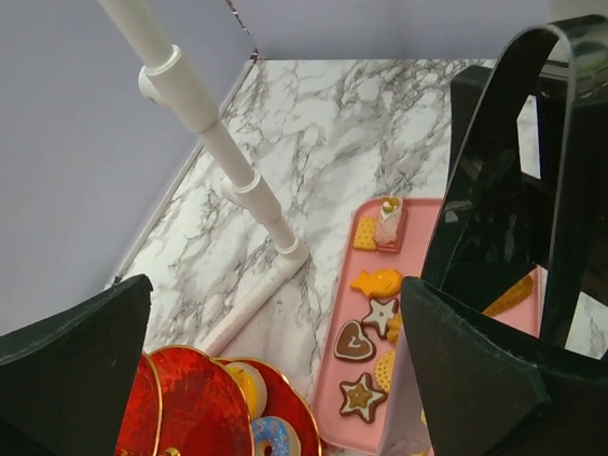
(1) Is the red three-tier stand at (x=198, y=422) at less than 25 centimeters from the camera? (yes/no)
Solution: No
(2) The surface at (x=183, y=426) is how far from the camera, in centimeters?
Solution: Roughly 38.4 centimeters
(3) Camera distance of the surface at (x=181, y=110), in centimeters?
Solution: Roughly 34.8 centimeters
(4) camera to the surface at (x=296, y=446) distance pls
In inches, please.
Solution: Roughly 17.1 inches
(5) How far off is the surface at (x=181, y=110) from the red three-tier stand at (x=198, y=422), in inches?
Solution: Roughly 10.8 inches
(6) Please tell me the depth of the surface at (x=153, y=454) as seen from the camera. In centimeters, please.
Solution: Roughly 25.0 centimeters
